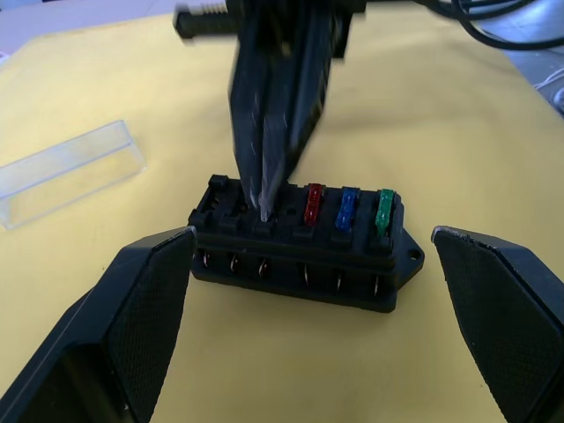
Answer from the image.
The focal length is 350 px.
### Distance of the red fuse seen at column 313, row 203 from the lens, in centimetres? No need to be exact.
14

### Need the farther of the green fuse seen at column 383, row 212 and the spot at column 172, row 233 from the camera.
green fuse seen at column 383, row 212

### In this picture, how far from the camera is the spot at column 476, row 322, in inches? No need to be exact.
3

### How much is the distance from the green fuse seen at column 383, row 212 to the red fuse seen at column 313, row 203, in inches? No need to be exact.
1

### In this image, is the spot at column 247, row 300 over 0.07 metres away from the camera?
Yes.

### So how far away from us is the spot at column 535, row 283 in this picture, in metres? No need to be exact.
0.06

